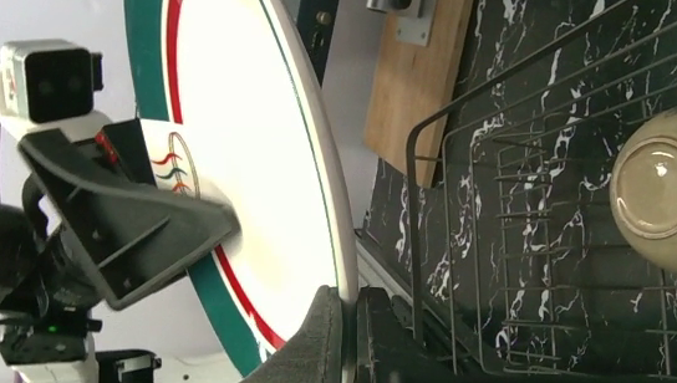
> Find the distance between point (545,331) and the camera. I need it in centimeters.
Approx. 49.1cm.
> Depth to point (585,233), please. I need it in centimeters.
Approx. 45.3cm.
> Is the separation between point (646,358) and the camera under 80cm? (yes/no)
Yes.
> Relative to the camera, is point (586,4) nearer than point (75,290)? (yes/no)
No.
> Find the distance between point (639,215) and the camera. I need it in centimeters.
Approx. 30.8cm.
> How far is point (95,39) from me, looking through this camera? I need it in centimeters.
Approx. 74.2cm.
